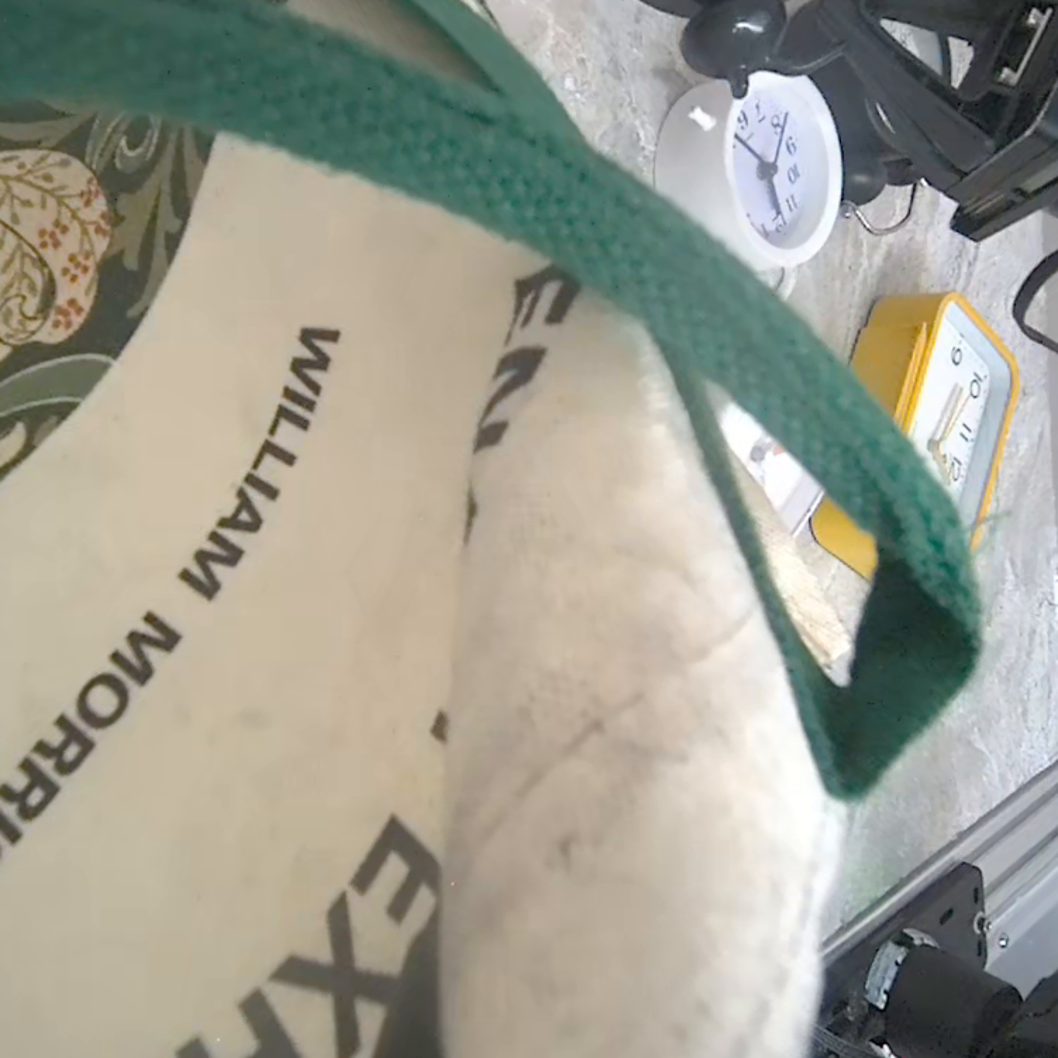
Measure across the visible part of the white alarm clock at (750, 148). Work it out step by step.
True size ≈ 9.3 cm
Edges: (685, 93), (834, 220)
Apparent size = √((834 − 685)² + (220 − 93)²) = 196 px
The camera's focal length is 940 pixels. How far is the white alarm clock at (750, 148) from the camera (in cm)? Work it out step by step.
Distance = focal length × true size / apparent size = 940 × 9.3 / 196 = 44.6 cm
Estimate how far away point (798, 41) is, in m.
0.381
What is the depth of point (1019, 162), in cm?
31.2
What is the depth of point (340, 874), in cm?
7.6
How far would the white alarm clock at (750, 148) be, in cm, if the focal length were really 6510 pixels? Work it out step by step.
Distance = focal length × true size / apparent size = 6510 × 9.3 / 196 = 308.9 cm
